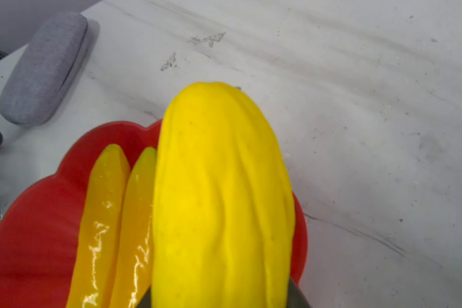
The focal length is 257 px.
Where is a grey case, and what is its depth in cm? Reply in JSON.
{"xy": [43, 70], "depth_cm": 30.9}
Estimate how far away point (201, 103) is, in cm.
8.5
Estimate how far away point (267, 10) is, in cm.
31.8
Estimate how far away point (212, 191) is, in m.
0.07
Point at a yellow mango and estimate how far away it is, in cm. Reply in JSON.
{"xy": [219, 215], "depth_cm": 7.3}
